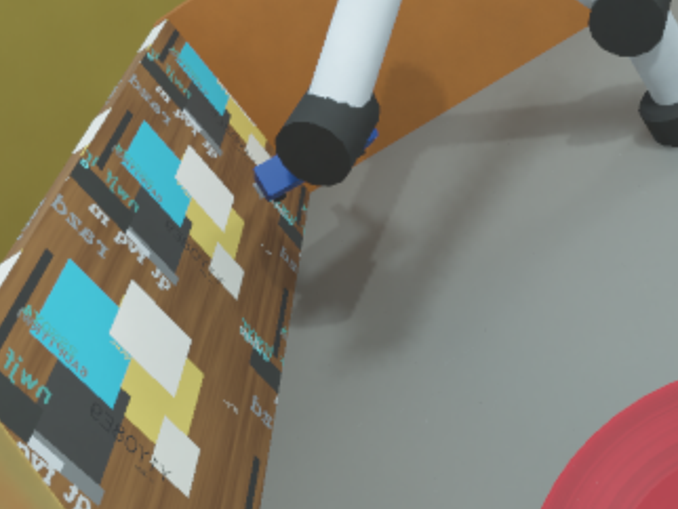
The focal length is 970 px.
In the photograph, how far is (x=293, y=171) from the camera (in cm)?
71.2

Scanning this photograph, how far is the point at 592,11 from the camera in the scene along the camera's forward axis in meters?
0.721

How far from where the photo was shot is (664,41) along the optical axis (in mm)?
731

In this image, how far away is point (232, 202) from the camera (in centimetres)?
99.6

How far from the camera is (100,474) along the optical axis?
63.9cm

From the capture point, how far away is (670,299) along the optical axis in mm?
650

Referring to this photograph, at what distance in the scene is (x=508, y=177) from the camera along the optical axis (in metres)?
0.916

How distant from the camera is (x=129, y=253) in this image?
31.10 inches
